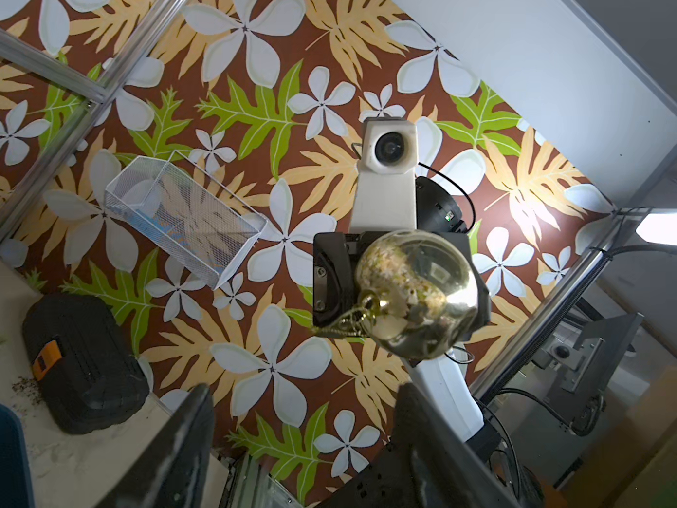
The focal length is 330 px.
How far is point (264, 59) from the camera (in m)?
0.72
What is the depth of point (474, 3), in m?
0.70
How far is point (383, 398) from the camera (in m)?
0.73
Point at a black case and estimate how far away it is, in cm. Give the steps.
Location: (95, 386)
Opposite edges: (45, 295), (113, 424)
Span in pixels = √((113 − 45)² + (424 − 295)²) = 146 px
True span ≈ 25.3 cm
Depth = focal length × true span ÷ span in pixels = 330 × 25.3 ÷ 146 = 57.2 cm
